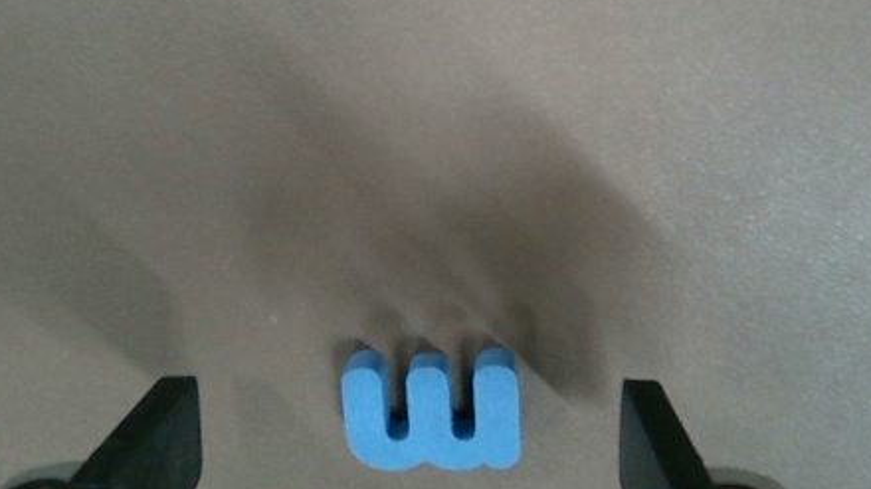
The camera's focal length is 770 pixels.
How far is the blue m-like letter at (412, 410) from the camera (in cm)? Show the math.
Actual size ≈ 3.6 cm
Opposite edges: (344, 412), (520, 407)
Apparent size = √((520 − 344)² + (412 − 407)²) = 176 px
Depth = focal length × actual size ÷ apparent size = 770 × 3.6 ÷ 176 = 15.8 cm
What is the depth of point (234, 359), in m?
0.164
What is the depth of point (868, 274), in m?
0.154
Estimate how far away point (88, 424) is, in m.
0.168
